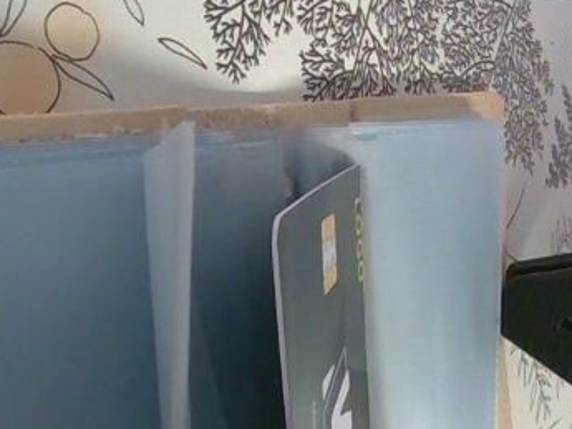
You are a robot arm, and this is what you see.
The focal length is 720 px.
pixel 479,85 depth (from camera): 19 cm.
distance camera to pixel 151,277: 10 cm.
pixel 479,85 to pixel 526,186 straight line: 4 cm.
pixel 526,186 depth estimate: 20 cm.
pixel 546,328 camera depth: 18 cm.
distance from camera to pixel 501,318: 18 cm.
